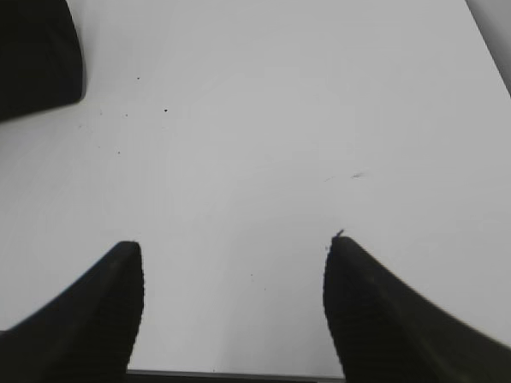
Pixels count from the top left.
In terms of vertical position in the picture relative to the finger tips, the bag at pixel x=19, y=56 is further up.
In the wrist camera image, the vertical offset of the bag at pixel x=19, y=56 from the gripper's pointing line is 1.2 cm up.
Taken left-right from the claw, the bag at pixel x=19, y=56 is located 22.3 cm left.
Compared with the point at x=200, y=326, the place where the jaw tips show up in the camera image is higher.
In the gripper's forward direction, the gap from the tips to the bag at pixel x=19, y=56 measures 37.6 cm.
